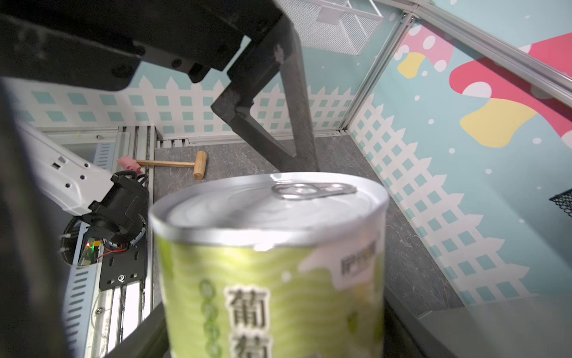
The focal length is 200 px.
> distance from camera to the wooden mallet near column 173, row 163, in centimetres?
About 53.7 centimetres from the camera.
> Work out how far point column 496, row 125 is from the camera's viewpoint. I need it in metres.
0.466 metres or so.
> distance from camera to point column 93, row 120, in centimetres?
That's 53.9 centimetres.
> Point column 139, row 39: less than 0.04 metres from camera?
nope
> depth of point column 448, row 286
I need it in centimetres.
54.0 centimetres or so.
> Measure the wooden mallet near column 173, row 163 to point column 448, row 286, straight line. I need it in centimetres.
Roughly 80.2 centimetres in a straight line.
